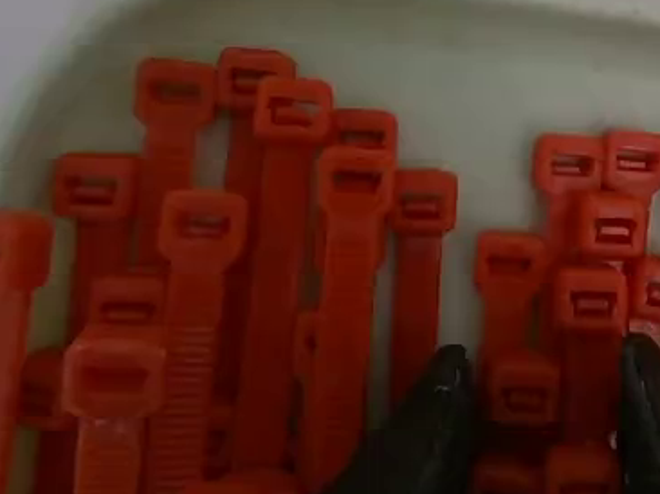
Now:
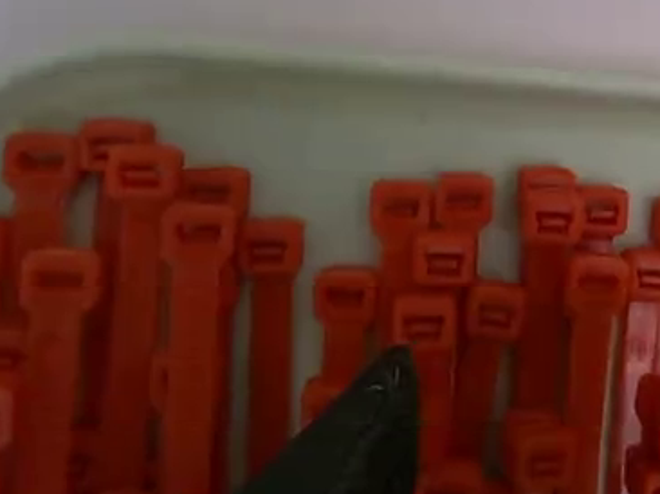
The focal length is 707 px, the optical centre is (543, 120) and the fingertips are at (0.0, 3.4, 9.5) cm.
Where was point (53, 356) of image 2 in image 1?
[193, 313]
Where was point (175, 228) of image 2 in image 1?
[331, 174]
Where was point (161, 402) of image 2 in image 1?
[306, 374]
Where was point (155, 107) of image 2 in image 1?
[299, 37]
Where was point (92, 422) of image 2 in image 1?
[231, 391]
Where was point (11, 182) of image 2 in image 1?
[143, 116]
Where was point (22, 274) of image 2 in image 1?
[161, 220]
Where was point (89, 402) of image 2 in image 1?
[225, 369]
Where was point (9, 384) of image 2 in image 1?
[157, 342]
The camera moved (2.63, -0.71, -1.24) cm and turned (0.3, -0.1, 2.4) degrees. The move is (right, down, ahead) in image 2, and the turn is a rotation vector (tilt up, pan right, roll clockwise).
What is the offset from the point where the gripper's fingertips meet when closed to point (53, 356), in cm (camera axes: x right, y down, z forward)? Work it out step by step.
Match in image 1: (193, 313)
Lens distortion: small
Corrected for the turn = (193, 313) rotated by (-0.3, 0.1, -2.4) degrees = (202, 331)
Disparity in x = 202 - 53 = 149 px
Pixels from centre = 202 - 543 = -341 px
Depth = (focal length × move right - pixels from centre × move ahead) / disparity = (707 × 2.63 - (-341) × (-1.24)) / 149 = (1859.41 - 422.84) / 149 = 1436.57 / 149 = 9.6 cm
Right of the camera = (x - centre x) × depth / focal length = (53 - 543) × 9.6 / 707 = -6.7 cm
Down from the camera = (y - centre y) × depth / focal length = (356 - 120) × 9.6 / 707 = 3.2 cm
Offset = (right, down, depth) - fingertips = (-6.7, 3.2, 9.6) - (0.0, 3.4, 9.5) = (-6.7, -0.2, 0.1) cm
Would the fingertips close on that exact spot? no
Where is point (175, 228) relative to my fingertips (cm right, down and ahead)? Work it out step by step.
Match in image 1: (331, 174)
Lens distortion: small
Corrected for the turn = (331, 174) rotated by (-0.3, 0.1, -2.4) degrees = (335, 187)
Disparity in x = 335 - 175 = 160 px
Pixels from centre = 335 - 543 = -208 px
Depth = (focal length × move right - pixels from centre × move ahead) / disparity = (707 × 2.63 - (-208) × (-1.24)) / 160 = (1859.41 - 257.92) / 160 = 1601.49 / 160 = 10.0 cm
Right of the camera = (x - centre x) × depth / focal length = (175 - 543) × 10.0 / 707 = -5.2 cm
Down from the camera = (y - centre y) × depth / focal length = (228 - 120) × 10.0 / 707 = 1.5 cm
Offset = (right, down, depth) - fingertips = (-5.2, 1.5, 10.0) - (0.0, 3.4, 9.5) = (-5.2, -1.9, 0.5) cm
Would the fingertips close on that exact spot? no
